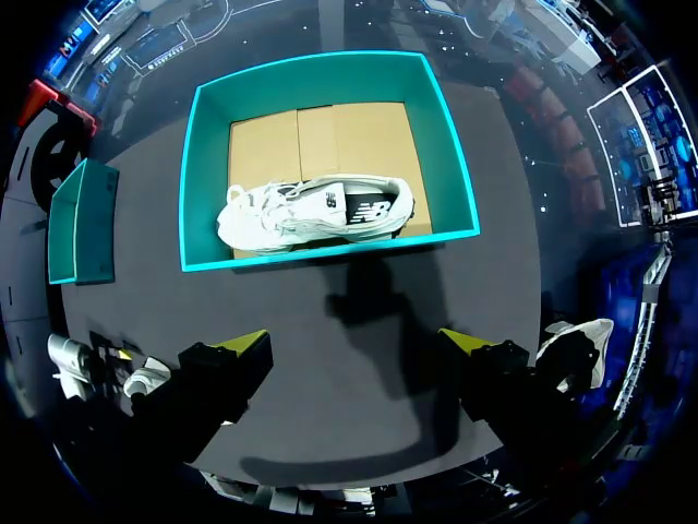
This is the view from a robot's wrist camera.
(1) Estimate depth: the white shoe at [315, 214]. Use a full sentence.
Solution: The z-distance from the camera to the white shoe at [315, 214] is 27.4 centimetres.
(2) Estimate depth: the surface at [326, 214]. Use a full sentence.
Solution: The z-distance from the camera to the surface at [326, 214] is 27.1 centimetres.
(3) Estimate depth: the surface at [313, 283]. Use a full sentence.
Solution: The z-distance from the camera to the surface at [313, 283] is 37.7 centimetres.
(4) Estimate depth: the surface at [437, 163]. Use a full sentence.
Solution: The z-distance from the camera to the surface at [437, 163] is 31.2 centimetres.
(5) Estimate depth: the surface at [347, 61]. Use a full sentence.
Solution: The z-distance from the camera to the surface at [347, 61] is 26.8 centimetres.
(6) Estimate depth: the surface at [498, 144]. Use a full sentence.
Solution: The z-distance from the camera to the surface at [498, 144] is 40.4 centimetres.
